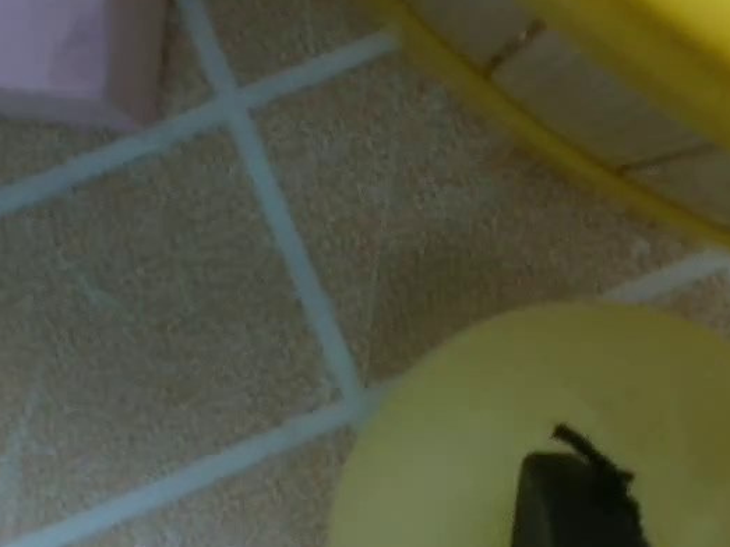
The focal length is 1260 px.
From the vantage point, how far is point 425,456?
0.125 metres

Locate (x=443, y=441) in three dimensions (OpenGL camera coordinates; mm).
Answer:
(7, -16, -124)

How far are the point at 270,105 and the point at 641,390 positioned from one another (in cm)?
5.8

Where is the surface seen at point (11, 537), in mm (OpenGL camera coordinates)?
(-43, -32, -150)

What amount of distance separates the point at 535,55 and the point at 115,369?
0.062 meters

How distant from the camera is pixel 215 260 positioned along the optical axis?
15.2 centimetres

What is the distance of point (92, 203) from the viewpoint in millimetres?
151

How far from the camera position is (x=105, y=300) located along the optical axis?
15.1 cm

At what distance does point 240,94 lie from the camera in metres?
0.153

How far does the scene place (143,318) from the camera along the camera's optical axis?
0.152 meters

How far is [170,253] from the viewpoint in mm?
152

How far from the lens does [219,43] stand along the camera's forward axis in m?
0.153

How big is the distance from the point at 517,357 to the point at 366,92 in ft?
0.144

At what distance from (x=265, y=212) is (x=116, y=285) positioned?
0.80 inches

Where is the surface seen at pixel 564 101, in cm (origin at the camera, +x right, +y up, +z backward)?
(2.1, 1.8, -13.6)

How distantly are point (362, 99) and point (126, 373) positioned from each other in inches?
1.74

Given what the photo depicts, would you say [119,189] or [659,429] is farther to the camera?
[119,189]

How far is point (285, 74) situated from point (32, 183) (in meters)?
0.034

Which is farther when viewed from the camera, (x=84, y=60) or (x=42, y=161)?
(x=42, y=161)

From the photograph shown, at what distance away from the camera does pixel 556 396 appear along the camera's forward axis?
12.3cm

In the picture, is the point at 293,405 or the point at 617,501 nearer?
the point at 617,501
